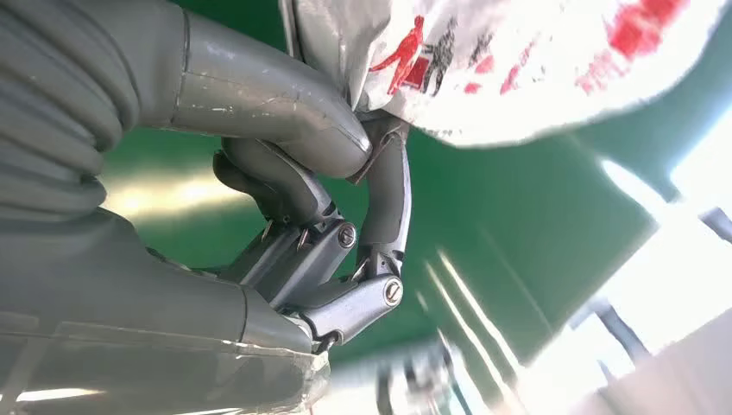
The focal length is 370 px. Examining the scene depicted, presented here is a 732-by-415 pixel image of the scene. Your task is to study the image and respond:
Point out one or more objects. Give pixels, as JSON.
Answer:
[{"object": "package", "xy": [517, 60]}]

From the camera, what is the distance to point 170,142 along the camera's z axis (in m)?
0.310
